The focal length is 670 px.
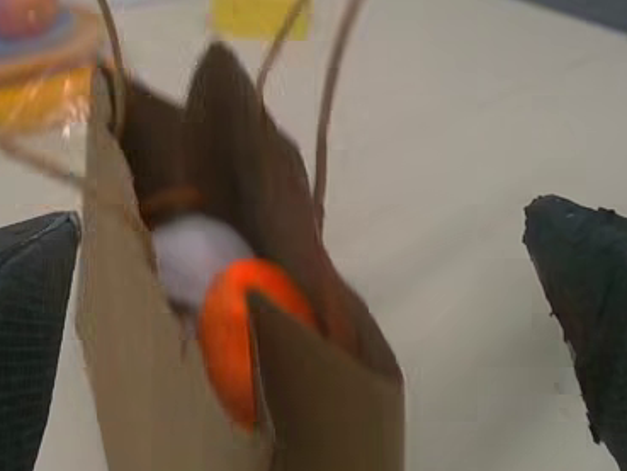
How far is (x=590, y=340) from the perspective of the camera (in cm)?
9.0

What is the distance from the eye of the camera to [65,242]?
9.2 cm

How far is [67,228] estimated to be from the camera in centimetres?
9.4

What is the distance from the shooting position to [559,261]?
0.10 meters

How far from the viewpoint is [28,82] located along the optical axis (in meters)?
0.47

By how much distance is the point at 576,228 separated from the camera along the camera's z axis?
94mm

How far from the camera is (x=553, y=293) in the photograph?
102 millimetres

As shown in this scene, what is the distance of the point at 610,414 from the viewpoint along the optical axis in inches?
3.46

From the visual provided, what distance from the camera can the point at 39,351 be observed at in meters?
0.08
